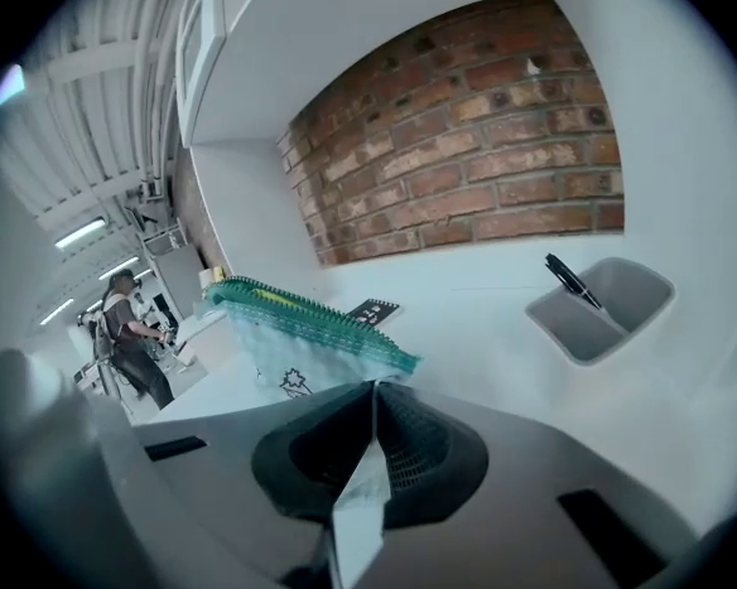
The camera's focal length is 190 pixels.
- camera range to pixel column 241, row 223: 40.3 centimetres.
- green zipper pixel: column 306, row 315
